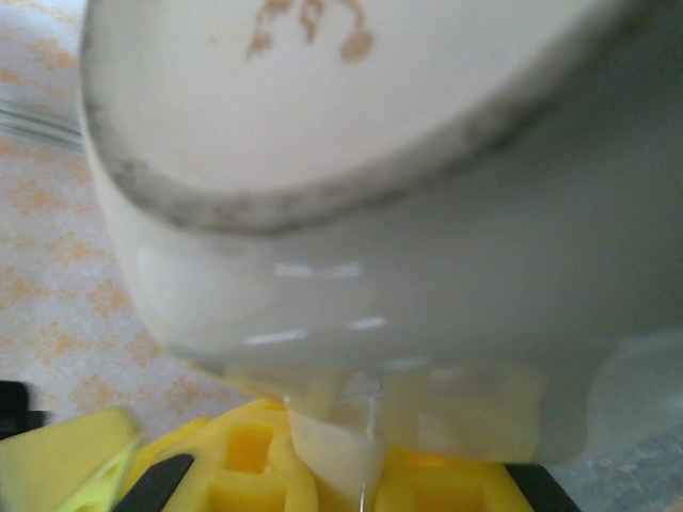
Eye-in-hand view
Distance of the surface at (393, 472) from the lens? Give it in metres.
0.059 m
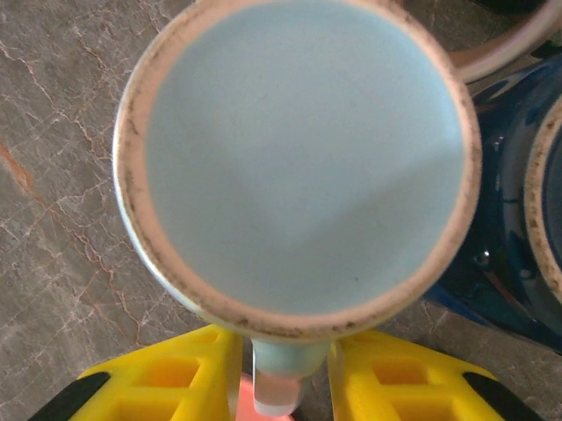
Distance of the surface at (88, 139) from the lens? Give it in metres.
0.148 m
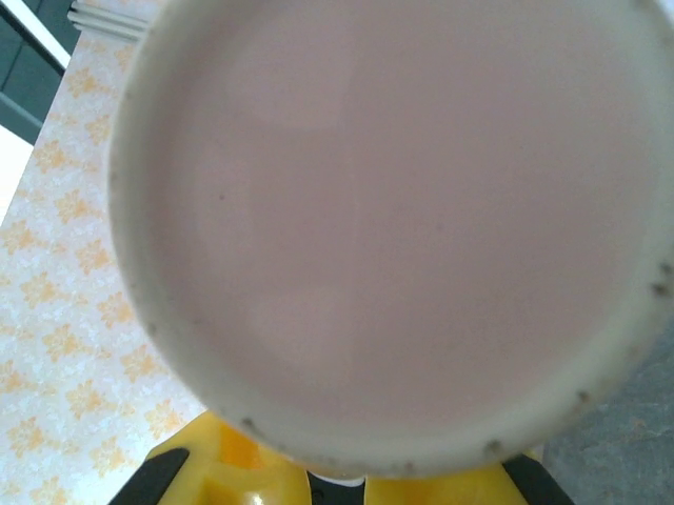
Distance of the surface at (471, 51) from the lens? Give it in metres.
0.063 m
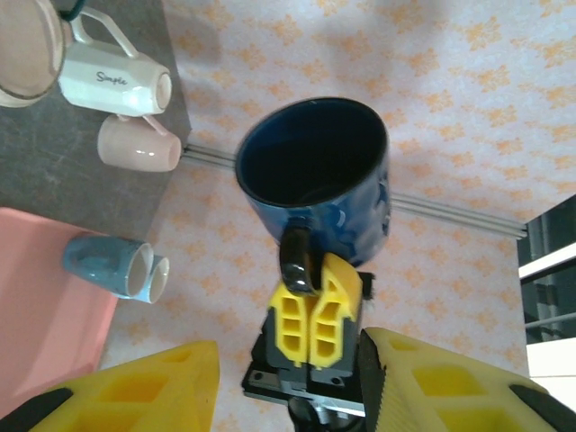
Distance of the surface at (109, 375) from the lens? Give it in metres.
0.068 m
